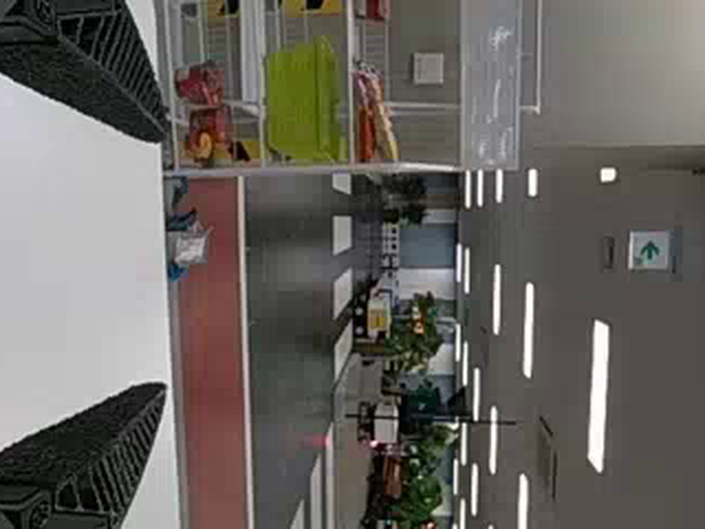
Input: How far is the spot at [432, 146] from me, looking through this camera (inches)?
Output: approximately 82 in
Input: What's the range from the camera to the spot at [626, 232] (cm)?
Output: approximately 354 cm
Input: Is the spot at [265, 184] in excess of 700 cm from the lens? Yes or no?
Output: no
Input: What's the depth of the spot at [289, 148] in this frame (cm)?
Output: approximately 147 cm
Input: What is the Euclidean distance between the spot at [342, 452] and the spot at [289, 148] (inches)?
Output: approximately 240 in
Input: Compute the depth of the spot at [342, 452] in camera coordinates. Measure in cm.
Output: approximately 677 cm
